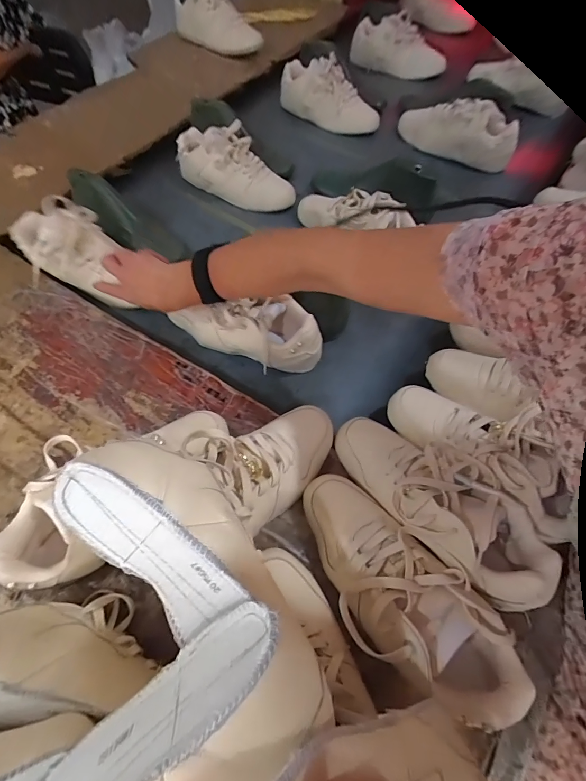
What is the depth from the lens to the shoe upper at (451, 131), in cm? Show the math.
Edge pixels: (405, 112), (516, 148)
True size parallel to the image plane ≈ 25.1 cm
Size in the image = √((516 - 405)² + (148 - 112)²) = 117 px
Focal length ≈ 370 px
Depth = focal length × true size / size in the image = 370 × 25.1 / 117 = 79.4 cm
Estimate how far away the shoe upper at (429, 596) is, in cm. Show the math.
Edge pixels: (303, 503), (535, 700)
True size parallel to the image plane ≈ 28.5 cm
Size in the image = √((535 - 303)² + (700 - 503)²) = 304 px
Depth = focal length × true size / size in the image = 370 × 28.5 / 304 = 34.7 cm
